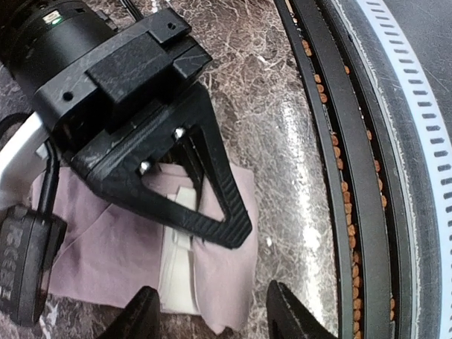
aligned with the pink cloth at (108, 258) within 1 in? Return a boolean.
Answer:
false
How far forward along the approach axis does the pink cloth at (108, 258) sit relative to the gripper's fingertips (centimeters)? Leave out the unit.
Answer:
4.5
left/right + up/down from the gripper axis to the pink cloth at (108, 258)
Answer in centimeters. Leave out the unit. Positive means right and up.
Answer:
[-6.5, -2.9]
